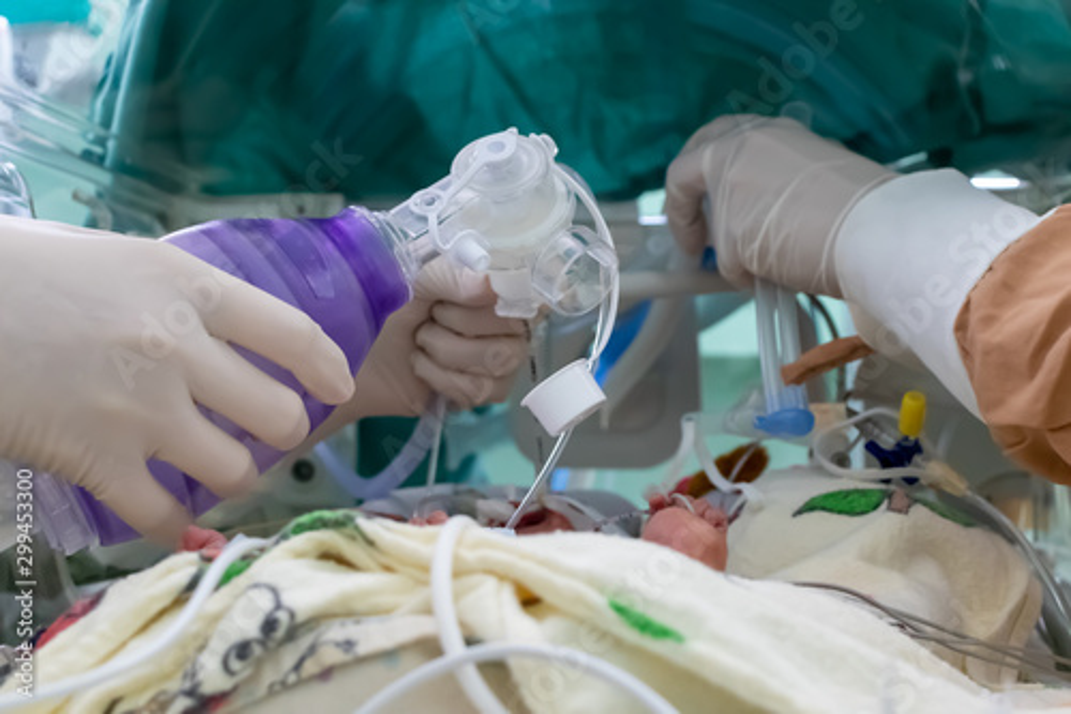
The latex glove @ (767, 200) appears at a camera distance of 819 mm.
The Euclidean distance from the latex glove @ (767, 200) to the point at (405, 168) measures 250 mm.
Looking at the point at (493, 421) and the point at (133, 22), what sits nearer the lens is the point at (133, 22).
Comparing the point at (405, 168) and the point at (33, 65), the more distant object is the point at (405, 168).
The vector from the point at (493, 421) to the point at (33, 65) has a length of 403 mm.
